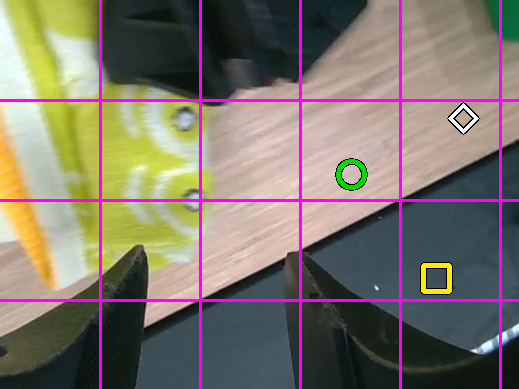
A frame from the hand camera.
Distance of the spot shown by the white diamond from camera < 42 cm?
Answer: Yes
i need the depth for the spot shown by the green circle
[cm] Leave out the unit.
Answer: 26.2
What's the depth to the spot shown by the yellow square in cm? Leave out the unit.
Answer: 28.5
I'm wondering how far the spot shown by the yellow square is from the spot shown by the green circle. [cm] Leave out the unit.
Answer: 8.0
